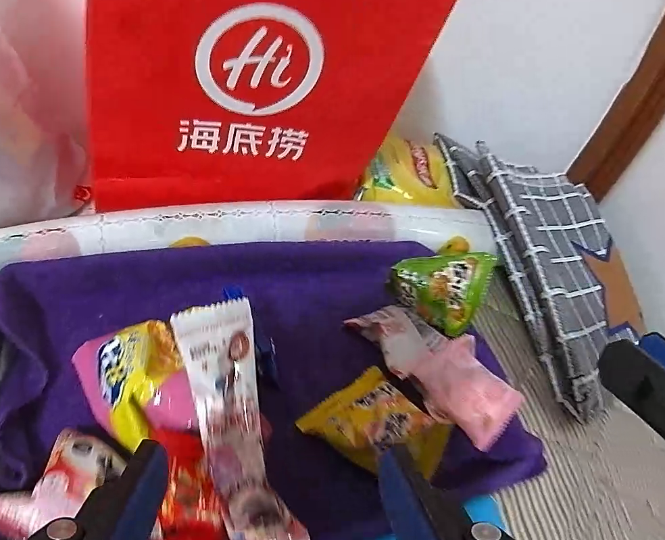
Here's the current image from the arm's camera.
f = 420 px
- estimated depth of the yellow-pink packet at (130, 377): 0.171 metres
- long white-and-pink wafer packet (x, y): (228, 418)
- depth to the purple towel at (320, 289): 0.323 metres
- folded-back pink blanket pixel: no folded-back pink blanket in this image
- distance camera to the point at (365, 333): 0.302 metres
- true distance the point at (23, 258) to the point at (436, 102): 0.445 metres
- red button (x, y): not found
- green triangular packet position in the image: (445, 289)
